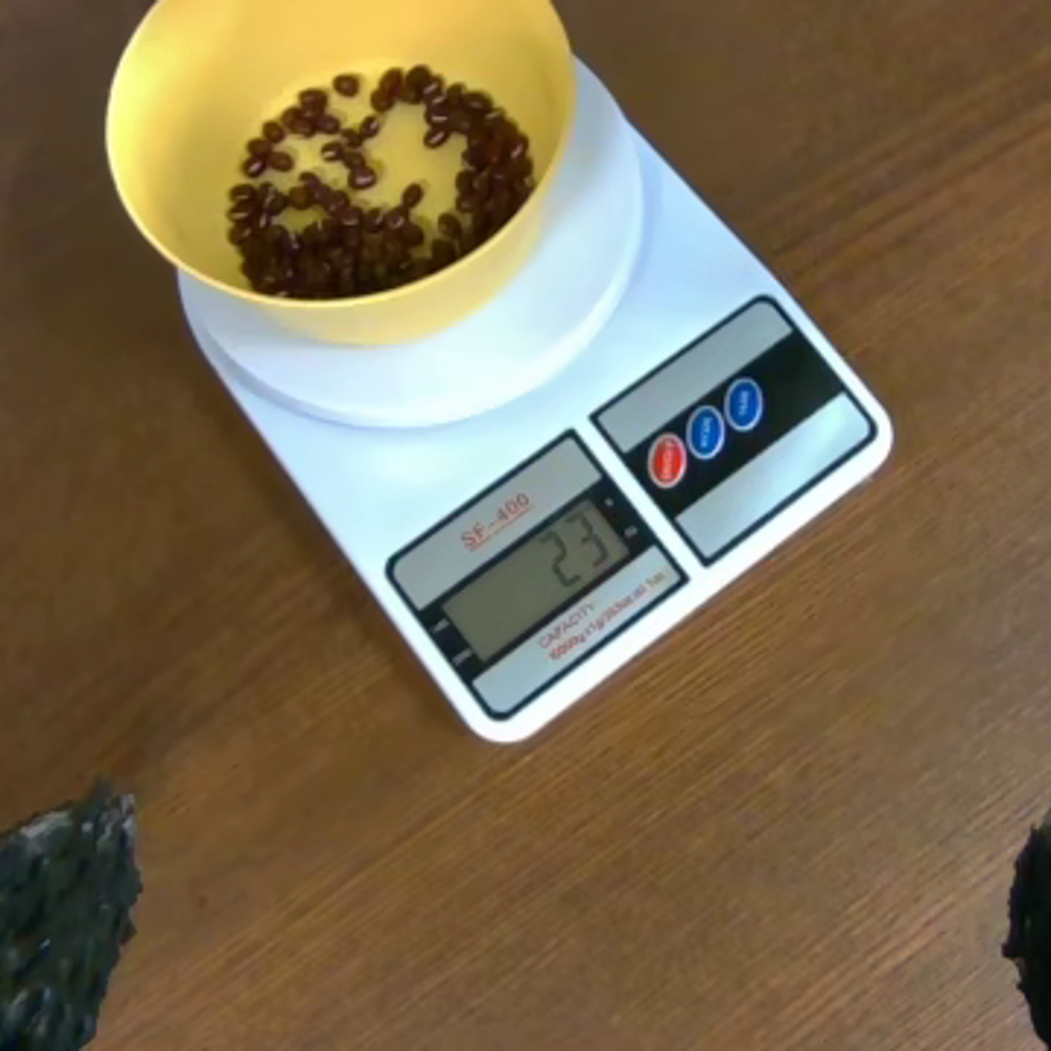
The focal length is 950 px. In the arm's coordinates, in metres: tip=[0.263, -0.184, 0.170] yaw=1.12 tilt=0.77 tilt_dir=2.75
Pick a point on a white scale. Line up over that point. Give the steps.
White scale: at (559, 462)
Going straight down, the gripper lands at: (617, 848)
Error right in the image ≈ -0.016 m
Error up in the image ≈ 0.106 m
Image right, in the arm's axes = (cos(yaw), sin(yaw)) = (cos(1.12), sin(1.12)) = (0.436, 0.900)
Image up, in the arm's axes = (-sin(yaw), cos(yaw)) = (-0.900, 0.436)
Move = error right × image right + error up × image up = -0.016 × (0.436, 0.900) + 0.106 × (-0.900, 0.436) = (-0.102, 0.032) m
New position = tip + move = (0.263, -0.184) + (-0.102, 0.032) = (0.161, -0.152) m
Distance to move = √((-0.102)² + 0.032²) = 0.107 m
Lined up before moving (within 0.02 m)? 0.107 ≥ 0.02, so no
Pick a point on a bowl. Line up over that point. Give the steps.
Bowl: at (220, 62)
Going straight down, the gripper lands at: (617, 848)
Error right in the image ≈ -0.110 m
Error up in the image ≈ 0.209 m
Image right, in the arm's axes = (cos(yaw), sin(yaw)) = (cos(1.12), sin(1.12)) = (0.436, 0.900)
Image up, in the arm's axes = (-sin(yaw), cos(yaw)) = (-0.900, 0.436)
Move = error right × image right + error up × image up = -0.110 × (0.436, 0.900) + 0.209 × (-0.900, 0.436) = (-0.236, -0.008) m
New position = tip + move = (0.263, -0.184) + (-0.236, -0.008) = (0.027, -0.192) m
Distance to move = √((-0.236)² + (-0.008)²) = 0.236 m
Lined up before moving (within 0.02 m)? 0.236 ≥ 0.02, so no
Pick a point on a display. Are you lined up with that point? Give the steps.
Display: at (570, 553)
Going straight down, the gripper lands at: (617, 848)
Error right in the image ≈ -0.012 m
Error up in the image ≈ 0.080 m
Image right, in the arm's axes = (cos(yaw), sin(yaw)) = (cos(1.12), sin(1.12)) = (0.436, 0.900)
Image up, in the arm's axes = (-sin(yaw), cos(yaw)) = (-0.900, 0.436)
Move = error right × image right + error up × image up = -0.012 × (0.436, 0.900) + 0.080 × (-0.900, 0.436) = (-0.077, 0.024) m
New position = tip + move = (0.263, -0.184) + (-0.077, 0.024) = (0.186, -0.160) m
Distance to move = √((-0.077)² + 0.024²) = 0.081 m
Lined up (within 0.02 m)? 0.081 ≥ 0.02, so no
